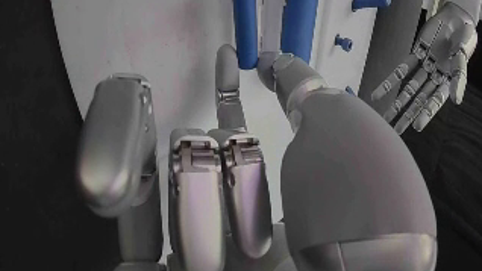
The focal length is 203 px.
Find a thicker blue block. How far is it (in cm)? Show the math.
Pixel: (300, 19)
Endpoints: (282, 18), (315, 22)
Size in the image = sqrt((315 - 282)**2 + (22 - 18)**2) = 33 px
Real size ~ 2.6 cm
Distance = focal length * real size / size in the image = 203 * 2.6 / 33 = 16.0 cm
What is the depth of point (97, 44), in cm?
8.7
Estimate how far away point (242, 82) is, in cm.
17.2
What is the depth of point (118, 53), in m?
0.098
